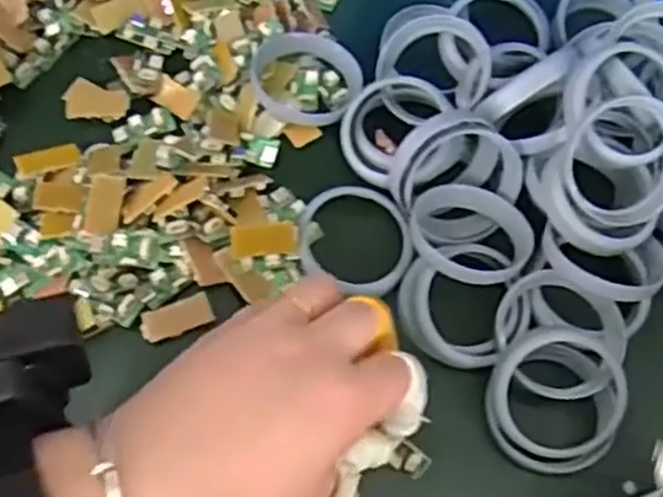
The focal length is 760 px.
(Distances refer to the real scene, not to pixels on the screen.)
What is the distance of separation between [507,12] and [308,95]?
125mm

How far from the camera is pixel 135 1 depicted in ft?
1.452

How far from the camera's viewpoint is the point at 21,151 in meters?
0.407

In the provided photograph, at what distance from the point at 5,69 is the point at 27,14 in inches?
1.42

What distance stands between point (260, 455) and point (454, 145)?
20.2cm

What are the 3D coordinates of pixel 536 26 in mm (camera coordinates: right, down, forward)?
(116, -126, 428)

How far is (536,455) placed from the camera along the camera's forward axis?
1.103 ft

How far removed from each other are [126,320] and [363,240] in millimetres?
123

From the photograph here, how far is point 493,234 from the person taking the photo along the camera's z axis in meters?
0.388

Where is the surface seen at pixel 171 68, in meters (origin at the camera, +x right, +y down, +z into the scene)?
(-0.091, -0.103, 0.434)

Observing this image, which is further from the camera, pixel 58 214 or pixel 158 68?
pixel 158 68

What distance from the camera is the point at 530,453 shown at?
33.5 centimetres

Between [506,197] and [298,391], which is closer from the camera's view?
[298,391]

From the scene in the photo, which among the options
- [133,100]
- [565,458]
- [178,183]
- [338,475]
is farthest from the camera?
[133,100]

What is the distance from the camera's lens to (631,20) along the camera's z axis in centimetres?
39.2

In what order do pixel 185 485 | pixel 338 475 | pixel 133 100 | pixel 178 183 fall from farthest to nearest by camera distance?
pixel 133 100, pixel 178 183, pixel 338 475, pixel 185 485

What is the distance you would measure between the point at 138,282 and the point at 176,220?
0.114ft

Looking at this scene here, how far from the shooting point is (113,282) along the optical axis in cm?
35.9

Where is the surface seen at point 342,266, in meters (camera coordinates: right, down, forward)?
(0.006, 0.009, 0.379)

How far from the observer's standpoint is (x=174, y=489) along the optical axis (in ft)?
0.807

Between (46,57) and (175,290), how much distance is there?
179mm

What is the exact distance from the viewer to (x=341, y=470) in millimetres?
292
